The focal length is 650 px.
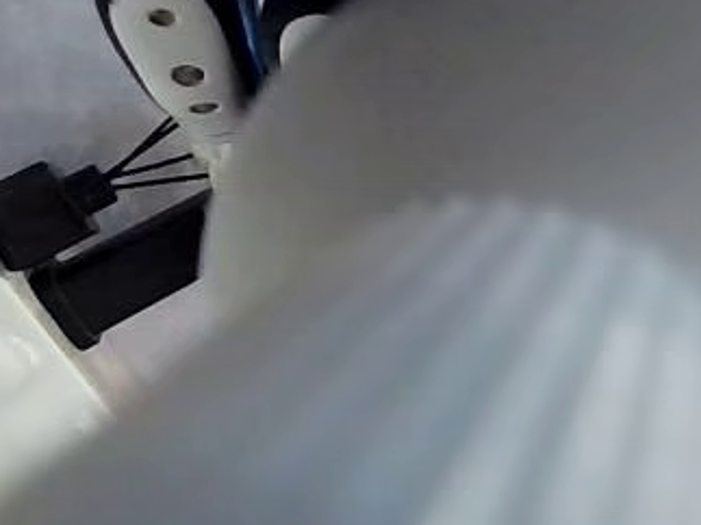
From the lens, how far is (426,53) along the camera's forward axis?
0.063 m

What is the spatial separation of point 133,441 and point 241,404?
0.081 ft

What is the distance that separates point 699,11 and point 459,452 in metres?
0.045

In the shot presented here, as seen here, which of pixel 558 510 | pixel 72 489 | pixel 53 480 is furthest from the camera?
pixel 53 480

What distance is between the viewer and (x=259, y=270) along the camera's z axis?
0.281ft

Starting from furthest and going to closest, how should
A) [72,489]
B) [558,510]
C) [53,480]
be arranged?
[53,480], [72,489], [558,510]

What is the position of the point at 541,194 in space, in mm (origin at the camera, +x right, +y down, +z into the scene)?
(19, -7, 63)

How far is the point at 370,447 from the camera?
58 millimetres

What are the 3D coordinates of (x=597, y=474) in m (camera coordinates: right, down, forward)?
(0.021, 0.018, 0.055)

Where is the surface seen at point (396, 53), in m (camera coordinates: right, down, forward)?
(0.004, -0.021, 0.064)

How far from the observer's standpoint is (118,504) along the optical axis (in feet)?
0.225

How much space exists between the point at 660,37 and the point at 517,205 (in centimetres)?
2.1

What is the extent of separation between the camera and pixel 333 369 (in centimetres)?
6.3

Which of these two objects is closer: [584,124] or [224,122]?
[584,124]

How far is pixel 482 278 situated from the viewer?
6.1cm

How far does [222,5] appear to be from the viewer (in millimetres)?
95

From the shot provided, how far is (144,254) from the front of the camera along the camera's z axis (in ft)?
1.230

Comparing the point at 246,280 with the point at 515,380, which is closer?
the point at 515,380

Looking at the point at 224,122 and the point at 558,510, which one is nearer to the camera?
the point at 558,510

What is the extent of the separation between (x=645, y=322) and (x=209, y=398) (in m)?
0.042

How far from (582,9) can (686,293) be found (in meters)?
0.029

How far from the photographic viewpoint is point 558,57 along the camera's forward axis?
0.191 feet
